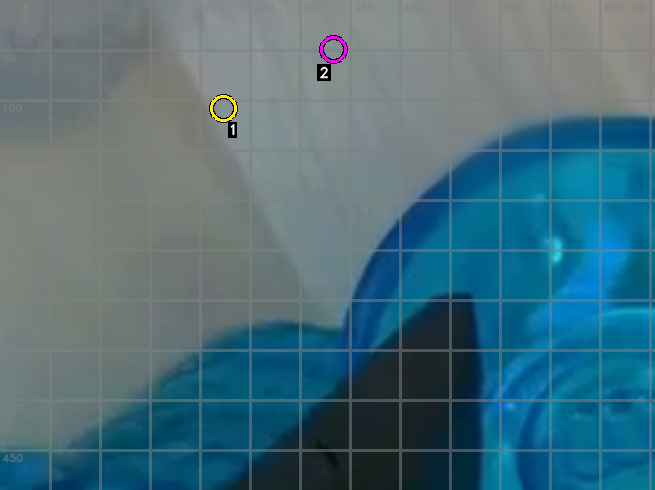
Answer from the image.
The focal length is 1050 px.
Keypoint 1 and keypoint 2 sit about 3 cm from each other.
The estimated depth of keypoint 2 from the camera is 23 cm.
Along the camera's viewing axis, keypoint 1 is 24 cm out.
